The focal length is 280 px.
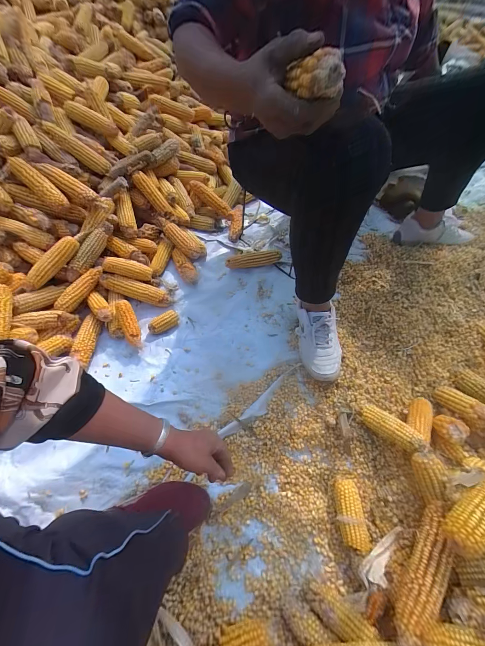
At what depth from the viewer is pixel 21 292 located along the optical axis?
0.72m

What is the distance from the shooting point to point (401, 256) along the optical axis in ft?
2.89

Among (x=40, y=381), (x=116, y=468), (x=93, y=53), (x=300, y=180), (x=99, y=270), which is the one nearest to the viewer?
(x=40, y=381)

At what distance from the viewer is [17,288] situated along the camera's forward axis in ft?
2.34

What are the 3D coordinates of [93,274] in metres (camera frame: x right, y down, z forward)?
(-0.420, -0.137, 0.784)

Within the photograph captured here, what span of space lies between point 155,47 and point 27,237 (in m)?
1.04

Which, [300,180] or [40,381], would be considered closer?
[40,381]

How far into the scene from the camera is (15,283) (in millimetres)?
713

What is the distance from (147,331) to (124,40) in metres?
1.18

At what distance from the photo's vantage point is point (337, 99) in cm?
28.5

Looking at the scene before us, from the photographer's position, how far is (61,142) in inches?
30.39

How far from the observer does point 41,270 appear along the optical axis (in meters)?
0.72

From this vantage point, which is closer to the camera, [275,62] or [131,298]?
[275,62]

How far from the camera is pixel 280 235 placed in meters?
1.01

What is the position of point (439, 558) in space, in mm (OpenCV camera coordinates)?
(287, 344, 405)

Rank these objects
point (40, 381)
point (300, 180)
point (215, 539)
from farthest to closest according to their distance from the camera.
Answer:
point (215, 539), point (300, 180), point (40, 381)

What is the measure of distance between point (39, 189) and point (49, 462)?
68.4cm

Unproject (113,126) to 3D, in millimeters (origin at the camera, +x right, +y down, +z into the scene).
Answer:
(-396, -603, 853)

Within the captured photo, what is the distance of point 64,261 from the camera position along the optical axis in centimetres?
75.0

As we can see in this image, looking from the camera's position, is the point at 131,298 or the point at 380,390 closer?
the point at 380,390

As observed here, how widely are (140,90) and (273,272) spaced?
913 mm

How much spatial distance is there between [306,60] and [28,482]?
2.849ft

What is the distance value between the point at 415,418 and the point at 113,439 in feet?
1.92
